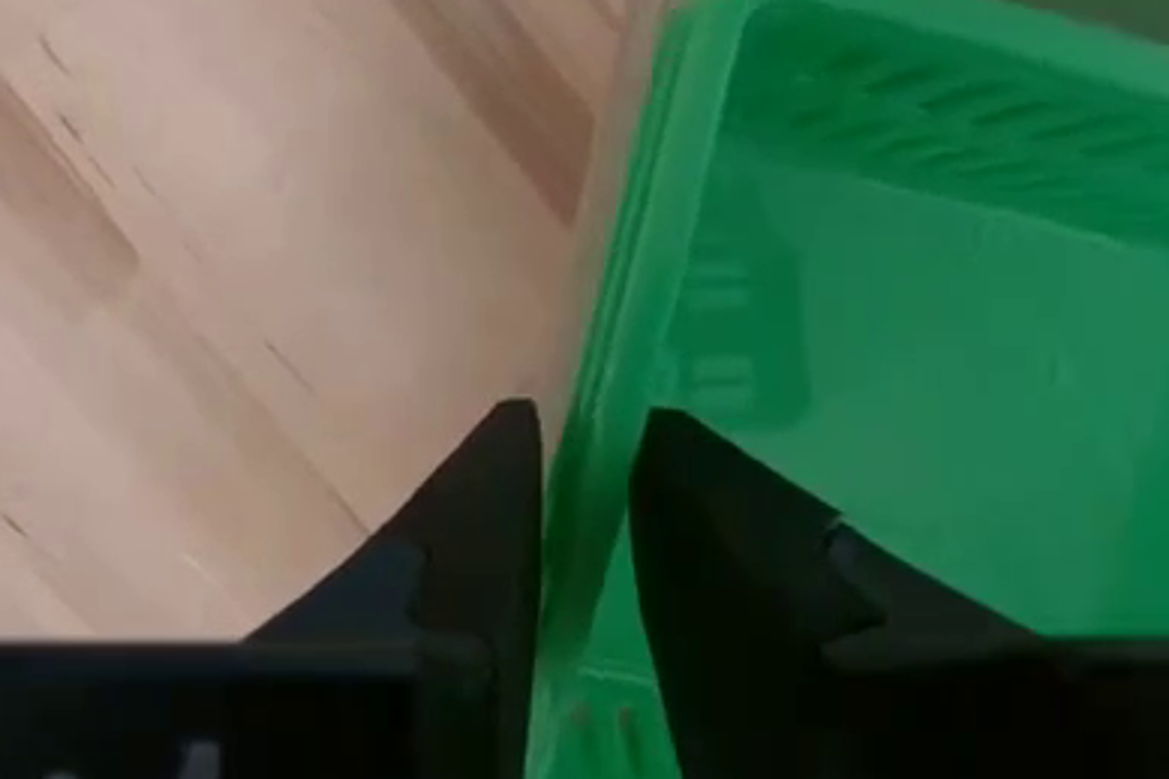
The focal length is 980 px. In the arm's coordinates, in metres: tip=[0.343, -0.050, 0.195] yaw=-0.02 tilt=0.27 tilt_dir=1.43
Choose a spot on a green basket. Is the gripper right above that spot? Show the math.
Green basket: at (1038, 266)
Spot straight below the gripper: (594, 435)
Offset right in the picture ~ 0.076 m
Offset up in the picture ~ 0.015 m
Picture right, in the arm's axes = (cos(yaw), sin(yaw)) = (cos(-0.02), sin(-0.02)) = (1.000, -0.020)
Picture up, in the arm's axes = (-sin(yaw), cos(yaw)) = (0.020, 1.000)
Move = offset right * picture right + offset up * picture up = 0.076 * (1.000, -0.020) + 0.015 * (0.020, 1.000) = (0.076, 0.013) m
Goal = tip + move = (0.343, -0.050) + (0.076, 0.013) = (0.419, -0.037) m
Length of the move = sqrt(0.076**2 + 0.013**2) = 0.077 m
Lined up (within 0.02 m)? 0.077 >= 0.02, so no
